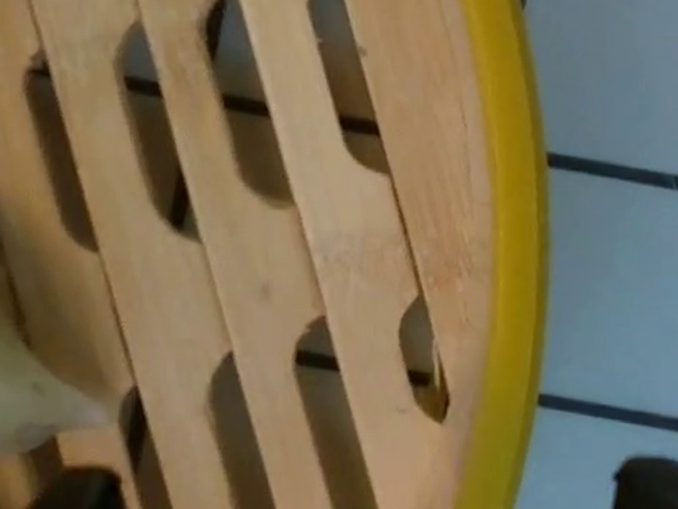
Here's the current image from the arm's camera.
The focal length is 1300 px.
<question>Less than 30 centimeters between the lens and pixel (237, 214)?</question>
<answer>yes</answer>
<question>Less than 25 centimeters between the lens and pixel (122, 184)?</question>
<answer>yes</answer>
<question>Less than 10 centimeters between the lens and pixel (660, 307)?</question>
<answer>no</answer>
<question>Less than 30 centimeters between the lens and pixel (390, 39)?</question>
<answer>yes</answer>
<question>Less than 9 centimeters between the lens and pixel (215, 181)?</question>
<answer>no</answer>
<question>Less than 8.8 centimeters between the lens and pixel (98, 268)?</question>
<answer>no</answer>
